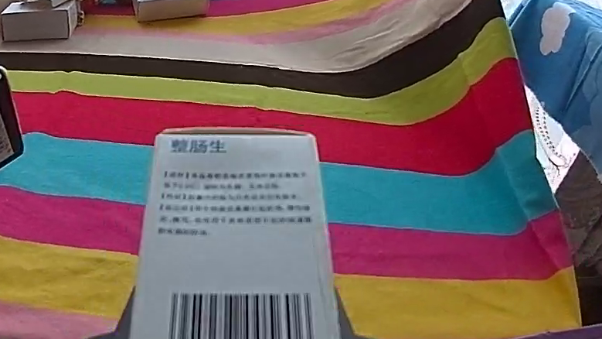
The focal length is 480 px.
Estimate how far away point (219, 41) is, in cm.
49.9
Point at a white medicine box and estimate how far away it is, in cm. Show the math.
Position in the image: (234, 265)
Endpoints: (135, 287), (335, 287)
Size in the image = 335 − 135 = 200 px
Physical size ≈ 3.6 cm
Distance from the camera = focal length × physical size / size in the image = 480 × 3.6 / 200 = 8.6 cm
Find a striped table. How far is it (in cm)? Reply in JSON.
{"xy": [230, 94], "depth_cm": 40.3}
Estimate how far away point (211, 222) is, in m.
0.091
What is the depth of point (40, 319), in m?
0.215
